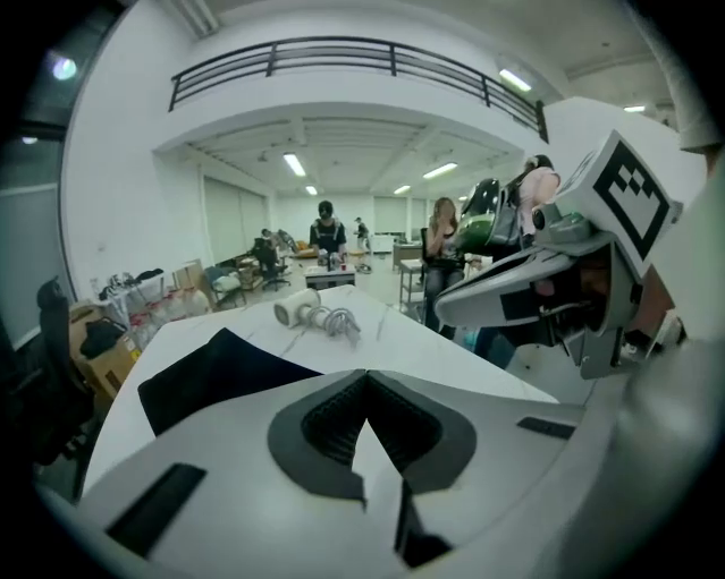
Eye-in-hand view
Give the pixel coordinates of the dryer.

(300, 308)

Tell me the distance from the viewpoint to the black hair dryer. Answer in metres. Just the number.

not found

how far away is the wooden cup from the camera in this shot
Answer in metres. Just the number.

can't see any wooden cup

